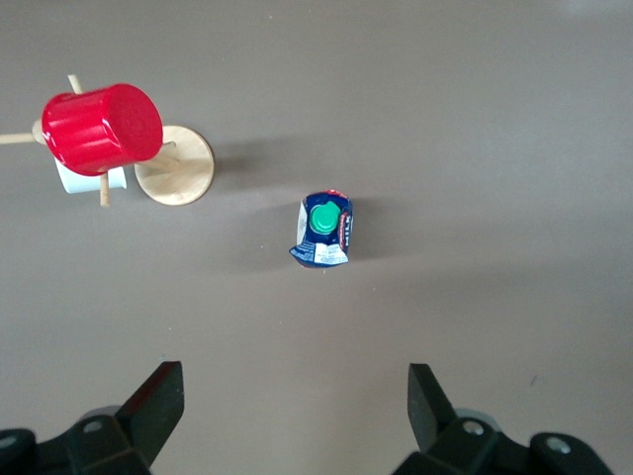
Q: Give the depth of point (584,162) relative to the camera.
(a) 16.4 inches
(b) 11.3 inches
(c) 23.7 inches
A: (c) 23.7 inches
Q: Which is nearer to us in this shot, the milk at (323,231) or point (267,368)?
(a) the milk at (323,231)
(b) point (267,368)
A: (a) the milk at (323,231)
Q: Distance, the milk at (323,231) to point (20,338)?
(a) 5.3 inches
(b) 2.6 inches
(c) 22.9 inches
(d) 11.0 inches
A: (c) 22.9 inches
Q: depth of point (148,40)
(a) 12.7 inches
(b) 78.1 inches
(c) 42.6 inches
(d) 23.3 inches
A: (d) 23.3 inches
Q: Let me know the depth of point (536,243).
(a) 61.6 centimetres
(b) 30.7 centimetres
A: (a) 61.6 centimetres
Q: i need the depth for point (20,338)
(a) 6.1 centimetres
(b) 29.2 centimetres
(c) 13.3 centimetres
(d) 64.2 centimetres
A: (d) 64.2 centimetres
